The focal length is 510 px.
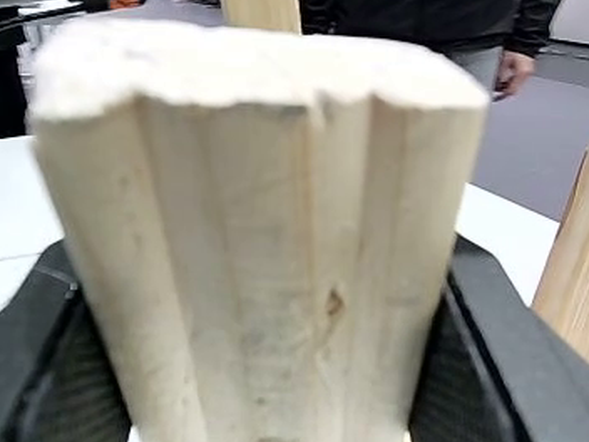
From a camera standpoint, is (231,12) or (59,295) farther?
(231,12)

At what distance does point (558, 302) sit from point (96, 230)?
205 mm

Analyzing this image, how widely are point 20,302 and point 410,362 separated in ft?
0.17

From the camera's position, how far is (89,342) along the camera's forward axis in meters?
0.06

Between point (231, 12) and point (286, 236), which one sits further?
point (231, 12)

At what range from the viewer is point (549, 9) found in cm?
96.5

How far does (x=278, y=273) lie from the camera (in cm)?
6.1

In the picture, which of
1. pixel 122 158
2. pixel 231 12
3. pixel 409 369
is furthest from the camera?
pixel 231 12

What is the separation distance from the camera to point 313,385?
0.07 m

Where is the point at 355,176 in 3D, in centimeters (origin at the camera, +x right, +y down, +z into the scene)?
(0.7, -0.5, 5.7)

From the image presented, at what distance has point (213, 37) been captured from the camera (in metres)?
0.06

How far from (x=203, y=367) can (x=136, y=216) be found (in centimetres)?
2.4

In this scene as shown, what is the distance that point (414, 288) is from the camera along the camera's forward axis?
6.6 centimetres

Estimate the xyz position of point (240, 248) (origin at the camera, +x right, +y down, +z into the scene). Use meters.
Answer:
(-0.006, 0.003, 0.059)

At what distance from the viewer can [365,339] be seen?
0.225ft

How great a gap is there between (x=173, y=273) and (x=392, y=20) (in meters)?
1.00

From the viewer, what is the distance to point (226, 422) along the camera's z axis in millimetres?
76

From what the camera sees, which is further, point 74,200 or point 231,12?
point 231,12

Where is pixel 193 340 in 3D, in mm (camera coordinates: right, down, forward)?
(-13, 15, 67)

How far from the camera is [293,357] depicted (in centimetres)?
6.9

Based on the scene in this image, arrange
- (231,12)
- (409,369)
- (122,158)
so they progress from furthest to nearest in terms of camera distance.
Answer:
(231,12)
(409,369)
(122,158)

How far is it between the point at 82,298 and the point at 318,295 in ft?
0.10
